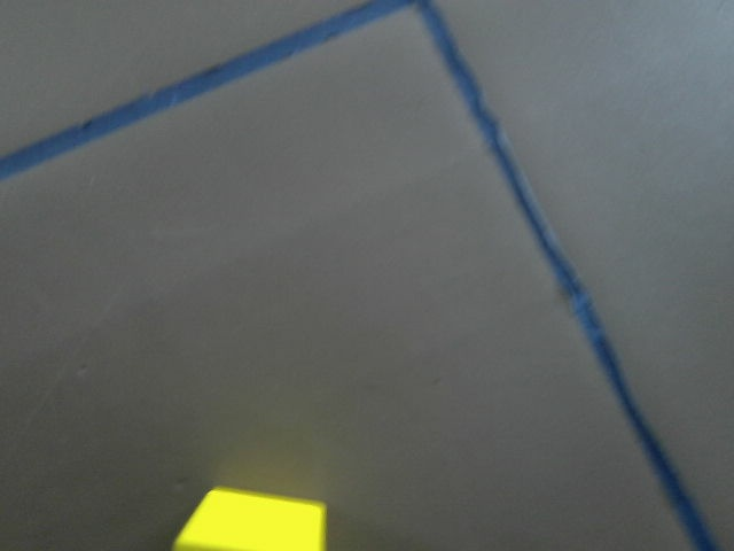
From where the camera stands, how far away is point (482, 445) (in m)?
0.235

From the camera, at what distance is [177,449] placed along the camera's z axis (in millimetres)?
228

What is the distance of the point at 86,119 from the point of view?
23.5 centimetres

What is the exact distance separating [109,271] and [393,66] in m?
0.156

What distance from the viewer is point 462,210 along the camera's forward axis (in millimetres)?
242

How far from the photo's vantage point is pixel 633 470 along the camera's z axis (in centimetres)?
23.9

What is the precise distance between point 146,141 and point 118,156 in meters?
0.014

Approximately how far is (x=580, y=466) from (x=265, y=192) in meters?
0.186

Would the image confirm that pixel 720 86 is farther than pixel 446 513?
Yes

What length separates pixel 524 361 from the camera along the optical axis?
9.42 inches

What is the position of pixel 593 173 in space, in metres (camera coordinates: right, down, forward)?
(0.105, -0.049, 0.247)

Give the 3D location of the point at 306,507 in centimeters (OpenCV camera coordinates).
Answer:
(-2.6, 9.7, 22.5)

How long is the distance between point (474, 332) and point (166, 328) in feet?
0.442

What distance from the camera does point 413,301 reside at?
0.238m

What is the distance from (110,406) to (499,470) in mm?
170

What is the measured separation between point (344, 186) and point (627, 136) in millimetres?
135

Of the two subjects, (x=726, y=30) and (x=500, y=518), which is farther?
(x=726, y=30)

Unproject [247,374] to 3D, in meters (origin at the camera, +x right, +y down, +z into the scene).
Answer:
(-0.052, 0.042, 0.231)

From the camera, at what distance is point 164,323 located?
231 mm

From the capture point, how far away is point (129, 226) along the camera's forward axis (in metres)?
0.233
